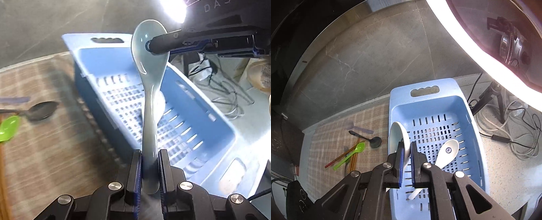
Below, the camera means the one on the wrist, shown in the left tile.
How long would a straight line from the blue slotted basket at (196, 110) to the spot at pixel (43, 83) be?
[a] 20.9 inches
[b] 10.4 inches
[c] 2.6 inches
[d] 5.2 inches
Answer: b
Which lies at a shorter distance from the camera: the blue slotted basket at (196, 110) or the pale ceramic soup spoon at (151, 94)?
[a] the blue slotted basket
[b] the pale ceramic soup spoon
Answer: b
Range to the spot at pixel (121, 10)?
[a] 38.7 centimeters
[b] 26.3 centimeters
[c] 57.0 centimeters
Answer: a
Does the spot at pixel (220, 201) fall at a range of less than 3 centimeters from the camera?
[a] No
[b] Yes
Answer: a
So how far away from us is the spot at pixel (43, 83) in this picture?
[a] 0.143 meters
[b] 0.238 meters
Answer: b
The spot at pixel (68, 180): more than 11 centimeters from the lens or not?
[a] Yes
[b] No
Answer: a
